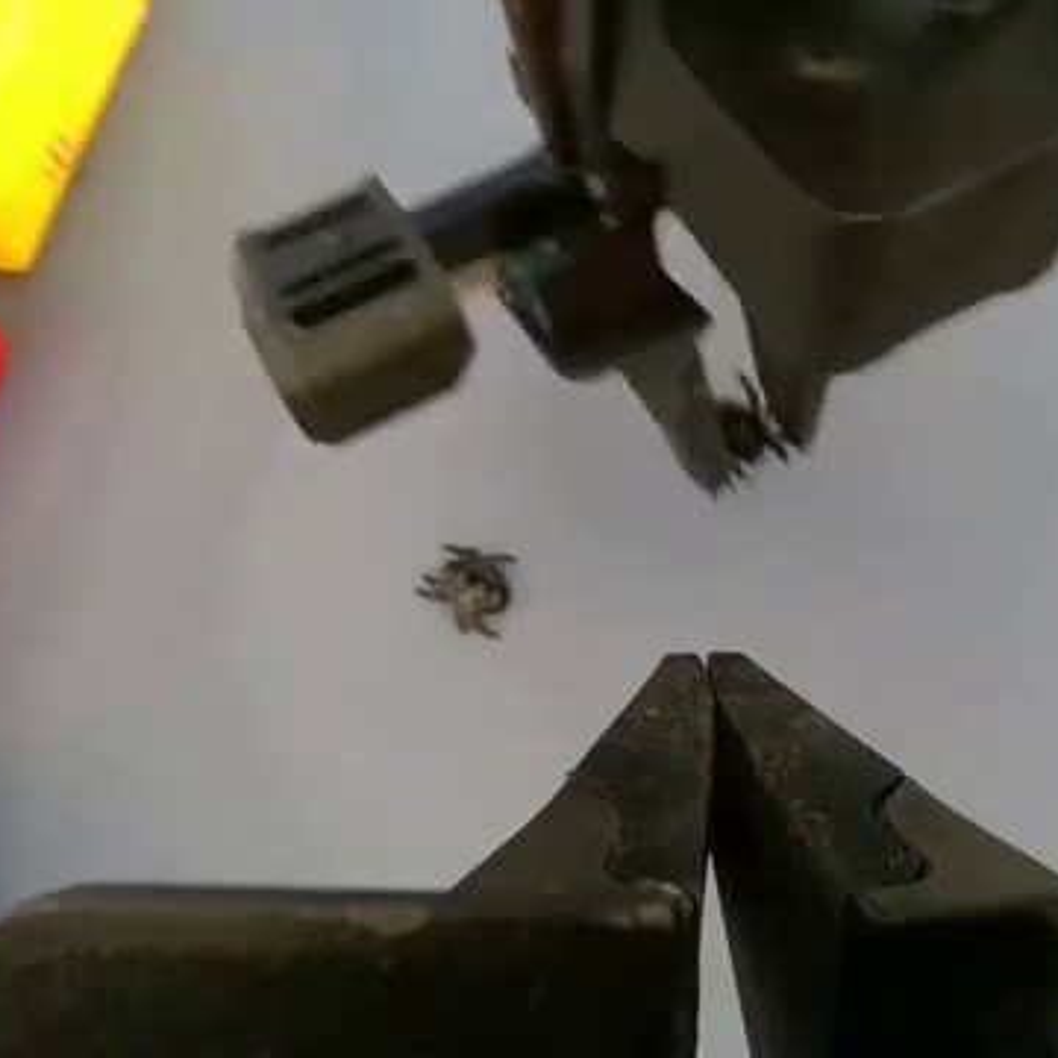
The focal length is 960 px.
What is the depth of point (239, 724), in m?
0.283
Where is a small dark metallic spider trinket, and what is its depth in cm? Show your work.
Location: (468, 583)
Edge pixels: (426, 582), (509, 598)
Apparent size = sqrt((509 - 426)^2 + (598 - 582)^2) = 85 px
Real size ≈ 2.6 cm
Distance = focal length * real size / apparent size = 960 * 2.6 / 85 = 29.4 cm
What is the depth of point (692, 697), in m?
0.091
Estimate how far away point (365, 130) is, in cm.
34.3
